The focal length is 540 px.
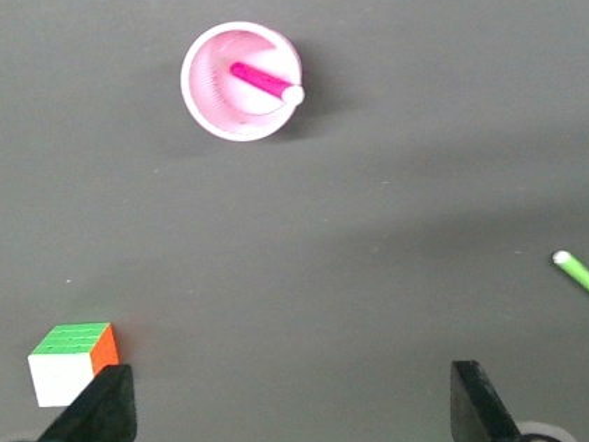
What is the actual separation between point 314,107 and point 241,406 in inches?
13.75

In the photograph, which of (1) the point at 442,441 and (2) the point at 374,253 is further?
(1) the point at 442,441

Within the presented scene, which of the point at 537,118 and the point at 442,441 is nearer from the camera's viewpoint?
the point at 537,118

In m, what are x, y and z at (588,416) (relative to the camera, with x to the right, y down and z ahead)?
(0.339, 0.225, 0.612)

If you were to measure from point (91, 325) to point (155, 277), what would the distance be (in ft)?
0.30

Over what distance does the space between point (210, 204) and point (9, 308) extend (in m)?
0.25

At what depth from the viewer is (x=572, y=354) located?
1.923ft

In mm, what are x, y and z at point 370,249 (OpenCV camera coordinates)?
(78, 29, 558)

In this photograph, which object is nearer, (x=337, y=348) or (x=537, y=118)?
(x=537, y=118)

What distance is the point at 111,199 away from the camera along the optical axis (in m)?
0.55

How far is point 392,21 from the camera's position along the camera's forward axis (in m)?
0.48

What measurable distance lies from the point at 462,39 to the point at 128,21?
1.008 feet

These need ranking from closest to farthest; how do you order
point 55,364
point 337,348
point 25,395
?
1. point 55,364
2. point 337,348
3. point 25,395

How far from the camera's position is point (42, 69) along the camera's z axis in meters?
0.52

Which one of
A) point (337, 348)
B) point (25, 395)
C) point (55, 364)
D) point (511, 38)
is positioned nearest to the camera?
point (511, 38)

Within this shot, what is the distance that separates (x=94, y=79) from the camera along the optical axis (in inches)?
20.27

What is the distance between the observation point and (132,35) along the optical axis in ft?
1.64

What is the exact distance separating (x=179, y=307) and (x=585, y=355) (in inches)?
17.62

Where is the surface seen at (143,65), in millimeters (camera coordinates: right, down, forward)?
(-140, -146, 508)

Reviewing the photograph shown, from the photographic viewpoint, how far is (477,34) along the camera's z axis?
0.48 metres

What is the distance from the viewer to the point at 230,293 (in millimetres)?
583

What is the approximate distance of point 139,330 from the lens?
1.982 ft

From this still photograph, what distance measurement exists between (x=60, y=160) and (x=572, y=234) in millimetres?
521
